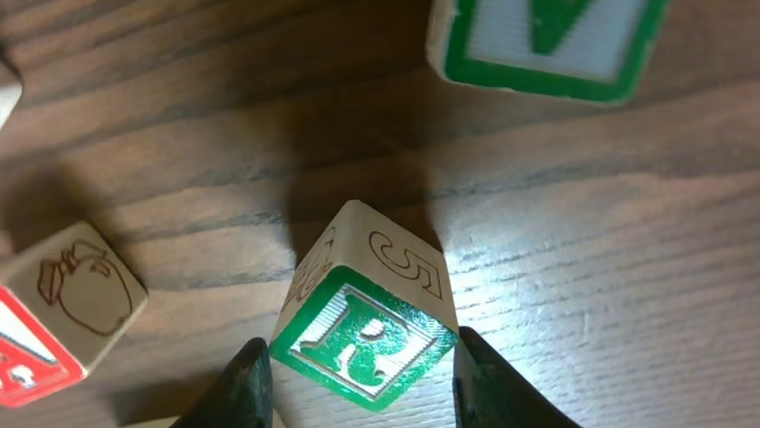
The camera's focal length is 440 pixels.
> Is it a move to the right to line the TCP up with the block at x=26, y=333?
nope
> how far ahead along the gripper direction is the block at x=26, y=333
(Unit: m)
That'd be 0.005 m.
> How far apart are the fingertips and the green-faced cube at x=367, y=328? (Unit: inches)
About 0.5 in.
